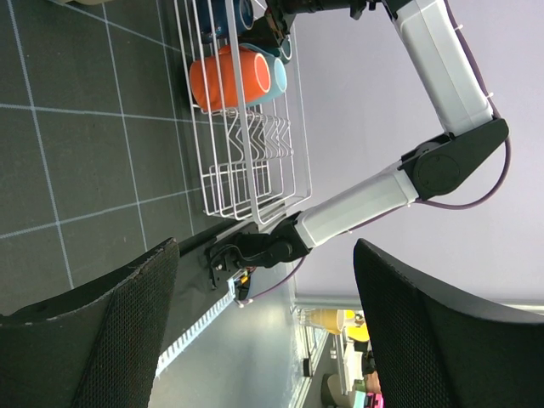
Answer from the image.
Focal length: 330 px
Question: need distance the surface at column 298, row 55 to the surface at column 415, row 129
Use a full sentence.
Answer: The surface at column 298, row 55 and the surface at column 415, row 129 sit about 33.0 centimetres from each other.

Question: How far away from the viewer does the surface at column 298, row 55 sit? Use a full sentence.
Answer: The surface at column 298, row 55 appears at a camera distance of 81.2 centimetres.

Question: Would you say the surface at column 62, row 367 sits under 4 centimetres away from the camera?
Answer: No

